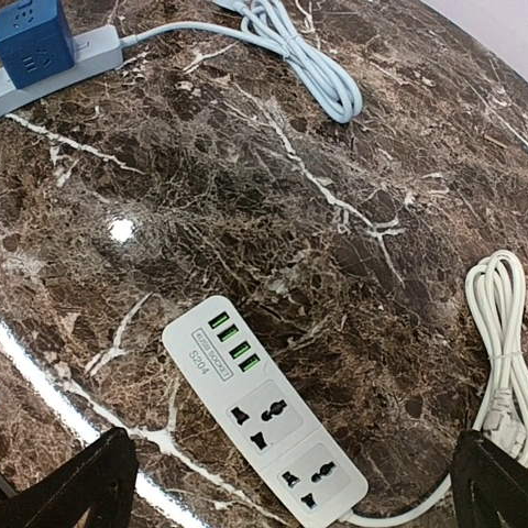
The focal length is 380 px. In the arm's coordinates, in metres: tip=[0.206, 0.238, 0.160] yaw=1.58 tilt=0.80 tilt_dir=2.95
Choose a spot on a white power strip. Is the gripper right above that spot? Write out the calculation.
White power strip: pixel (252, 400)
Spot straight below the gripper: (255, 421)
Gap right in the image ≈ -0.002 m
Gap up in the image ≈ 0.012 m
Image right, in the arm's axes = (cos(yaw), sin(yaw)) = (cos(1.58), sin(1.58)) = (-0.009, 1.000)
Image up, in the arm's axes = (-sin(yaw), cos(yaw)) = (-1.000, -0.009)
Move = gap right × image right + gap up × image up = -0.002 × (-0.009, 1.000) + 0.012 × (-1.000, -0.009) = (-0.012, -0.002) m
Target = tip + move = (0.206, 0.238) + (-0.012, -0.002) = (0.194, 0.236) m
Length of the move = √((-0.012)² + (-0.002)²) = 0.012 m
Lined up (within 0.02 m)? 0.012 < 0.02, so yes
